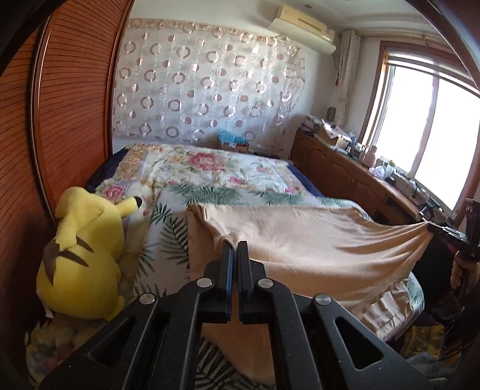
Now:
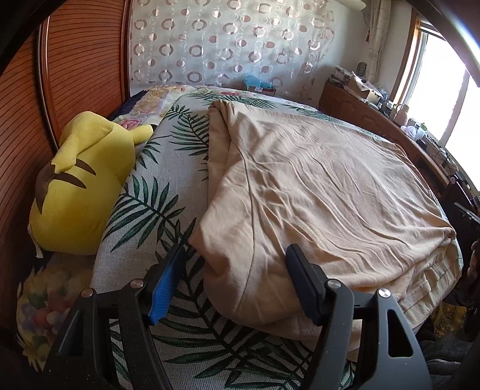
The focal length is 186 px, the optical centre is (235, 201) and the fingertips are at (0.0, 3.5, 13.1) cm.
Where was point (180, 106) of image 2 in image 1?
[162, 206]
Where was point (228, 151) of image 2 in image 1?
[203, 261]
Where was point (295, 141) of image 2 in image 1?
[254, 243]
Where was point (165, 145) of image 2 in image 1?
[156, 254]
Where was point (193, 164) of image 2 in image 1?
[179, 274]
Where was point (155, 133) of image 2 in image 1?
[147, 238]
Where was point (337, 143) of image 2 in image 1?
[291, 232]
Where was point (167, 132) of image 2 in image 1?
[156, 240]
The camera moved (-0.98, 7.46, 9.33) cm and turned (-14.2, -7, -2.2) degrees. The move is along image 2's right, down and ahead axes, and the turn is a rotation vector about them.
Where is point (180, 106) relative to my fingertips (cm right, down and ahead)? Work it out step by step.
Same point in image 1: (162, 206)
Lens distortion: too large to triangulate
Estimated depth ~ 28.0 cm
Right of the camera ~ -9.5 cm
Down from the camera ~ -16.3 cm
From the fingertips = (right, down, depth) - fingertips = (-9.5, -16.3, 28.0) - (0.0, 3.5, 13.1) = (-9.5, -19.8, 14.9) cm
If I closed now, would that point be between the fingertips? no
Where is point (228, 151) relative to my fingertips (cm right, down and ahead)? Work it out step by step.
Same point in image 1: (203, 261)
Lens distortion: too large to triangulate
Estimated depth ~ 18.9 cm
Right of the camera = (x - centre x) * depth / focal length = (228 - 235) * 18.9 / 186 = -0.7 cm
Down from the camera = (y - centre y) * depth / focal length = (151 - 201) * 18.9 / 186 = -5.1 cm
From the fingertips = (right, down, depth) - fingertips = (-0.7, -5.1, 18.9) - (0.0, 3.5, 13.1) = (-0.7, -8.6, 5.8) cm
If I closed now, would that point be between the fingertips? no
